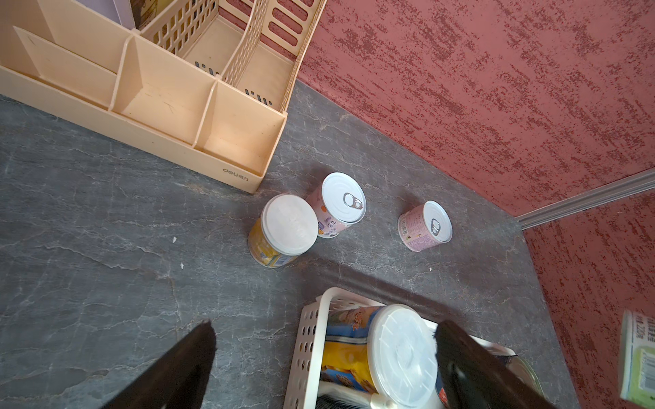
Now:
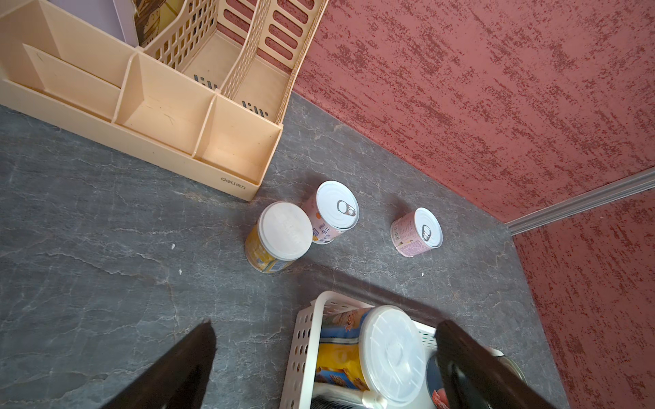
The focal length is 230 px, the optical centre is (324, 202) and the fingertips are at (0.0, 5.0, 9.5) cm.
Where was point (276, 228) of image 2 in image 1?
[280, 221]
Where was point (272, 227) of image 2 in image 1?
[276, 221]
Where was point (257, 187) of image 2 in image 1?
[260, 179]
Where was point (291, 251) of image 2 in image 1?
[296, 245]
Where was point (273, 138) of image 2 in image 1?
[277, 127]
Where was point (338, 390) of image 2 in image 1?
[345, 391]
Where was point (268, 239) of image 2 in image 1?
[272, 232]
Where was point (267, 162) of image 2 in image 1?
[271, 153]
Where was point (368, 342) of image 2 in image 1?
[377, 343]
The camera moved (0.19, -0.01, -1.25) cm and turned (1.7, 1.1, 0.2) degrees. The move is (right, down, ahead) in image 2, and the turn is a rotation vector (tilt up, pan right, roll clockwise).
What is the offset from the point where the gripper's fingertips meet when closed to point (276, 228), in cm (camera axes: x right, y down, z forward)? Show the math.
In image 1: (280, 221)
Lens distortion: small
Without the rotation = (280, 221) rotated by (-1.7, -1.1, -0.2) degrees = (275, 228)
Disparity in x = 275 - 276 = -1 px, too small to triangulate
Depth ≈ 25.7 cm
Right of the camera ≈ -5.4 cm
Down from the camera ≈ 2.7 cm
Offset = (right, down, depth) - fingertips = (-5.4, 2.7, 25.7) - (0.0, 5.0, 9.5) = (-5.4, -2.3, 16.2) cm
Between the fingers? no
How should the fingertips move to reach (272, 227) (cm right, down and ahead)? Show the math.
In image 1: (276, 221)
Lens distortion: small
Without the rotation = (276, 221) rotated by (-1.7, -1.1, -0.2) degrees = (271, 228)
Disparity in x = 271 - 272 = -1 px, too small to triangulate
Depth ≈ 25.5 cm
Right of the camera ≈ -5.8 cm
Down from the camera ≈ 2.6 cm
Offset = (right, down, depth) - fingertips = (-5.8, 2.6, 25.5) - (0.0, 5.0, 9.5) = (-5.8, -2.4, 16.0) cm
Between the fingers? no
